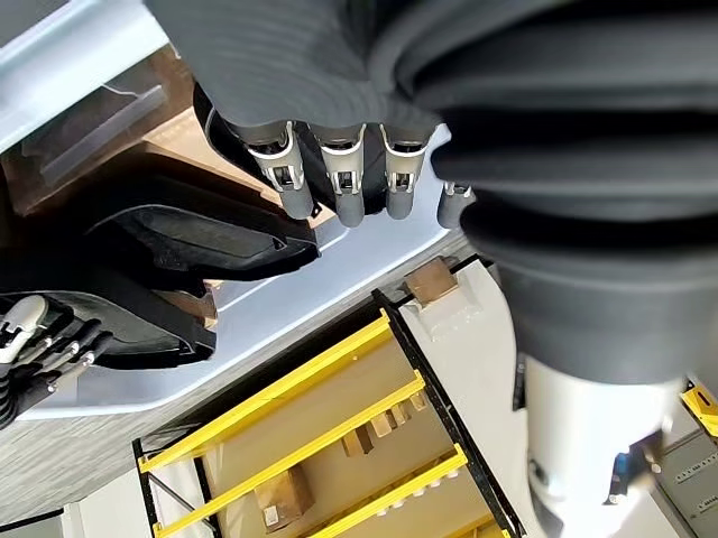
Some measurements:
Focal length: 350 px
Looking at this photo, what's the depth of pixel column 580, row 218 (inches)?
2.7

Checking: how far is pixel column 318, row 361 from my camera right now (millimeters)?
1430

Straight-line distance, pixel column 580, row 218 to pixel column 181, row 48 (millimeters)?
89

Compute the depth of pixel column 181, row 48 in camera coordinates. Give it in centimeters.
7.5

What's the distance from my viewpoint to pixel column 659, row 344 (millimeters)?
75

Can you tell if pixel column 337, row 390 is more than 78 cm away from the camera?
Yep

